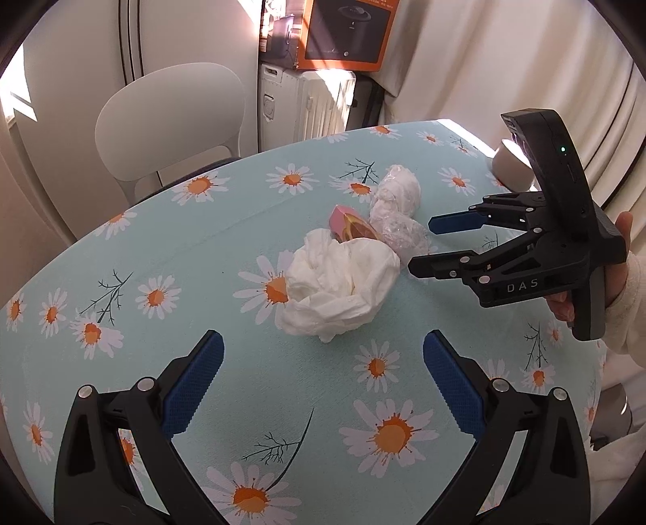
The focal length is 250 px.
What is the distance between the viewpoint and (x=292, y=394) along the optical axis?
5.70 inches

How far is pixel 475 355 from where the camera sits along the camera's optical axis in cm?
17.3

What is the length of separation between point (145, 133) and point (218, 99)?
201 millimetres

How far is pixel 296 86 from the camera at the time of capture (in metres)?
0.715

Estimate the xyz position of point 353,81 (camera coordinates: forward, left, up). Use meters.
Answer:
(0.778, -0.123, 0.707)

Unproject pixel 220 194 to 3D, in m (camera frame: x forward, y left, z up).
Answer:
(0.235, 0.105, 0.070)

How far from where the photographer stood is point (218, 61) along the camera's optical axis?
2.105 ft

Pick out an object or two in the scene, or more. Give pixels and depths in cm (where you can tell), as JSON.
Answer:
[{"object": "round pale container", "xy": [511, 165], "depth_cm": 31.2}, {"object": "crumpled white tissue", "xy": [340, 287], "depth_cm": 12.8}, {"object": "daisy tablecloth", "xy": [242, 355], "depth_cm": 15.4}, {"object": "white radiator", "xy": [310, 100], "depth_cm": 75.2}, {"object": "clear plastic wad", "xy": [399, 232]}, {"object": "orange box", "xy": [347, 32]}]

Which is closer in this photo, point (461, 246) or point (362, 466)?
point (362, 466)

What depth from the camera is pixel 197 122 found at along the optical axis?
495mm

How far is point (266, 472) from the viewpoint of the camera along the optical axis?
11.1cm

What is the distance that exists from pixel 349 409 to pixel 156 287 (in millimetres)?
174

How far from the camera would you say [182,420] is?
0.210 ft

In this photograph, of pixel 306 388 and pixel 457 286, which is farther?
pixel 457 286

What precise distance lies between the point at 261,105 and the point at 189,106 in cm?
57.6

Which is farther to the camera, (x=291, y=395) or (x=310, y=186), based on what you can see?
(x=310, y=186)

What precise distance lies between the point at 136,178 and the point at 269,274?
1.884 feet

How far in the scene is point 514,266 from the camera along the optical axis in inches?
4.56
